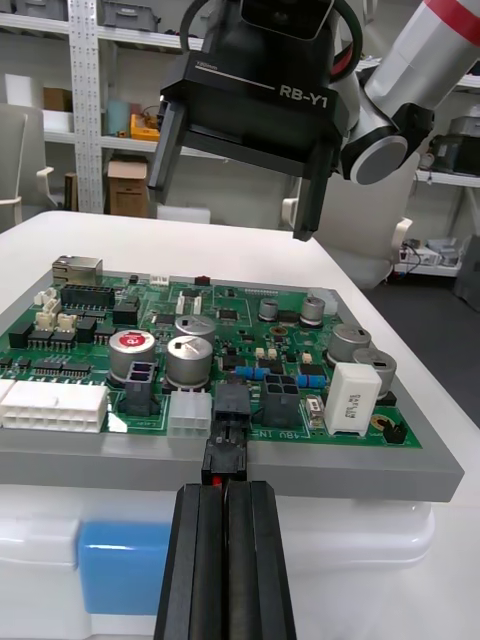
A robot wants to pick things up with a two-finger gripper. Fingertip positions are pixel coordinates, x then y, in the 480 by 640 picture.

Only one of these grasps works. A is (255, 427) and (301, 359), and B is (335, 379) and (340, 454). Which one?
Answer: B

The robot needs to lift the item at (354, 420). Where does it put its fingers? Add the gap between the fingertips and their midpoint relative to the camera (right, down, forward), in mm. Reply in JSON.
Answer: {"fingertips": [[303, 396], [389, 422]], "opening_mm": 32, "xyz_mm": [40, 34, 145]}

